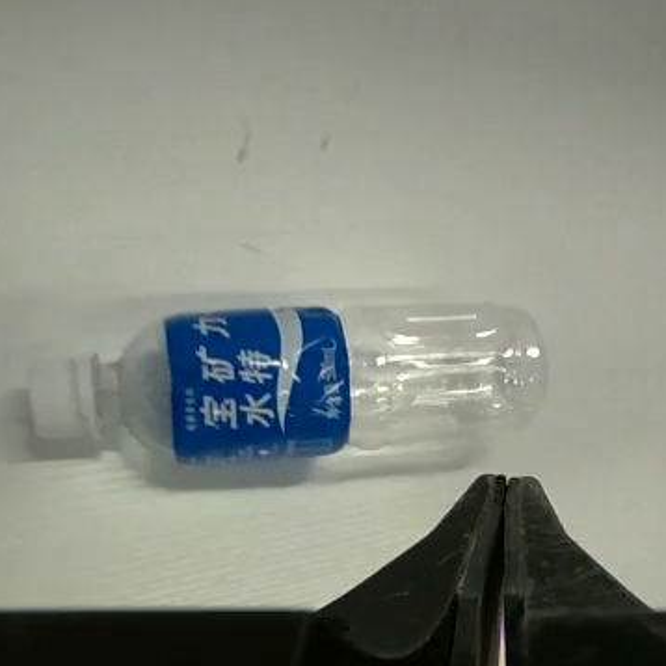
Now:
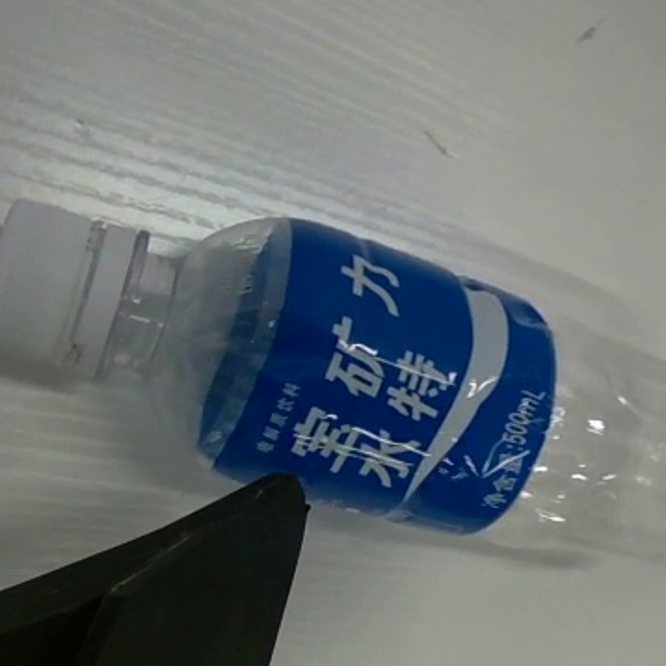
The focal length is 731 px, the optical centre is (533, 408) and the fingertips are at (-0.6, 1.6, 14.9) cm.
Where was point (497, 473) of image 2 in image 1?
[326, 397]
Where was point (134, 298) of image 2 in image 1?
[101, 387]
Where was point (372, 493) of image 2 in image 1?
[263, 434]
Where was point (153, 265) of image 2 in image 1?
[106, 368]
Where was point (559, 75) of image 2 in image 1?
[315, 176]
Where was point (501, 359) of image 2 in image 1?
[300, 337]
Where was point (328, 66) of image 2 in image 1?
[169, 237]
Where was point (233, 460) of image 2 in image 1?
[180, 442]
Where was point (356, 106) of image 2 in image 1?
[193, 250]
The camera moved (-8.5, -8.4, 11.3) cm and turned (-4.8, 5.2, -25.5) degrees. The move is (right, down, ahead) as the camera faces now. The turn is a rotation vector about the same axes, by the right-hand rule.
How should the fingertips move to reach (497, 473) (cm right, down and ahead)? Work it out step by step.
In image 1: (326, 397)
Lens distortion: small
Corrected for the turn = (326, 397) rotated by (4.8, -5.2, 25.5) degrees = (292, 230)
Disparity in y = 230 - 473 = -243 px
Pixels from centre = 230 - 408 = -178 px
Depth = (focal length × move down - pixels from centre × move ahead) / disparity = (731 × (-8.4) - (-178) × 11.3) / (-243) = (-6140.4 - (-2011.4)) / (-243) = -4129 / (-243) = 17.0 cm
Right of the camera = (x - centre x) × depth / focal length = (497 - 533) × 17.0 / 731 = -0.8 cm
Down from the camera = (y - centre y) × depth / focal length = (473 - 408) × 17.0 / 731 = 1.5 cm
Offset = (right, down, depth) - fingertips = (-0.8, 1.5, 17.0) - (-0.6, 1.6, 14.9) = (-0.2, -0.1, 2.1) cm
If I closed now, would that point be between the fingertips? maybe
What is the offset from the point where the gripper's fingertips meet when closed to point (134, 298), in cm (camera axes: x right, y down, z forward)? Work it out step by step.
In image 1: (101, 387)
Lens distortion: small
Corrected for the turn = (101, 387) rotated by (4.8, -5.2, 25.5) degrees = (70, 110)
Disparity in y = 110 - 298 = -188 px
Pixels from centre = 110 - 408 = -298 px
Depth = (focal length × move down - pixels from centre × move ahead) / disparity = (731 × (-8.4) - (-298) × 11.3) / (-188) = (-6140.4 - (-3367.4)) / (-188) = -2773 / (-188) = 14.8 cm
Right of the camera = (x - centre x) × depth / focal length = (134 - 533) × 14.8 / 731 = -8.1 cm
Down from the camera = (y - centre y) × depth / focal length = (298 - 408) × 14.8 / 731 = -2.2 cm
Offset = (right, down, depth) - fingertips = (-8.1, -2.2, 14.8) - (-0.6, 1.6, 14.9) = (-7.5, -3.8, -0.1) cm
If I closed now, would that point be between the fingertips? no
